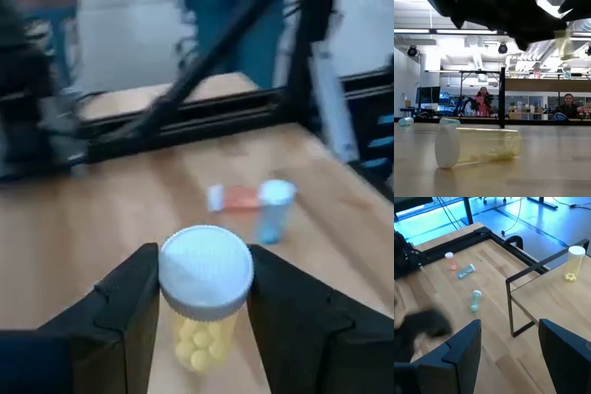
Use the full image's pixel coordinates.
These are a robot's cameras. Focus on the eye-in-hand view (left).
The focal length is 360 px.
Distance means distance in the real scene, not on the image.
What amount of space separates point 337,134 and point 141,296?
0.436m

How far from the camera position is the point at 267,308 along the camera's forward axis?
86 mm

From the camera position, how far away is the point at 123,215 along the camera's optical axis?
14.37 inches

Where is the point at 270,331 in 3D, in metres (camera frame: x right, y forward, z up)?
(0.017, 0.084, -0.032)

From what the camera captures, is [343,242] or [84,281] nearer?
[84,281]

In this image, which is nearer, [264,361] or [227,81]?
[264,361]

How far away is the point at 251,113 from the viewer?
493 mm

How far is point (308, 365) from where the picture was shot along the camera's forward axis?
68 millimetres

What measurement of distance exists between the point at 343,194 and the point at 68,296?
303 millimetres

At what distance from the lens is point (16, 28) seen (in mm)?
315

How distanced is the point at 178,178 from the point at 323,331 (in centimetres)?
35.6

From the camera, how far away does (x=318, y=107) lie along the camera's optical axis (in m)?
0.489

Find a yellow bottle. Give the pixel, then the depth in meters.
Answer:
(205, 286), 0.089 meters

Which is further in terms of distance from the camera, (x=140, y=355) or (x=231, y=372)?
(x=231, y=372)

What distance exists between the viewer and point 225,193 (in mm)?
374

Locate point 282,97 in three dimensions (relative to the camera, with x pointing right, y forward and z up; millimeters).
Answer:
(117, 493, 135)

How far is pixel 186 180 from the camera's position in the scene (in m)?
0.409

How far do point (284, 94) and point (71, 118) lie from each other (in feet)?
0.929
